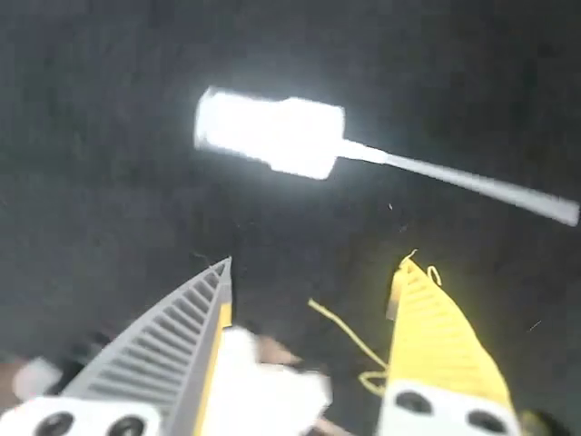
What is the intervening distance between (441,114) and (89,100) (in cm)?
11.7

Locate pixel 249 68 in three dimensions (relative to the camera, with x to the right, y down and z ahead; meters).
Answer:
(-0.009, -0.045, 0.129)

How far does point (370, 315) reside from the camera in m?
0.200

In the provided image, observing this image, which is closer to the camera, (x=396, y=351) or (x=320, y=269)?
(x=396, y=351)

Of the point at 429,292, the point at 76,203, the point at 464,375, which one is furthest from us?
the point at 76,203

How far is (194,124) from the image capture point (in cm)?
14.1

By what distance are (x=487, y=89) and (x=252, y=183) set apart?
0.085 metres

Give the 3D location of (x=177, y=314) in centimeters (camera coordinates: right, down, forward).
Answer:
(-2.5, 2.6, 10.4)

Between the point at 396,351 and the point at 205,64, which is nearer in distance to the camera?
the point at 396,351

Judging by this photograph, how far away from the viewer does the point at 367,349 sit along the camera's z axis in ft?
0.707

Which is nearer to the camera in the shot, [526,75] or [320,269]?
[526,75]

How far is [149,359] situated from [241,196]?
80 mm

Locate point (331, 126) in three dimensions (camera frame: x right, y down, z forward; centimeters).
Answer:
(1.8, -2.9, 14.1)

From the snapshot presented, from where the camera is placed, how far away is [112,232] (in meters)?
0.171

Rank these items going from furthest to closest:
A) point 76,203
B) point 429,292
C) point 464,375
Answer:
point 76,203, point 429,292, point 464,375

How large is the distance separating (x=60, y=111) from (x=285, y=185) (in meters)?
0.081

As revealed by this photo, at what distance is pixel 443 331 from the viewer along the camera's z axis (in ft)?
0.316

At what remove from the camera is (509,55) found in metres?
0.127

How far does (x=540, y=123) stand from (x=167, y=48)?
0.126 meters

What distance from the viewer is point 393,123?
0.140 m

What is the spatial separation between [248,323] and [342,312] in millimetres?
47

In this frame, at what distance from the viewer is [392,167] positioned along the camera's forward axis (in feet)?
0.496

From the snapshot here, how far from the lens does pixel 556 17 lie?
121 mm
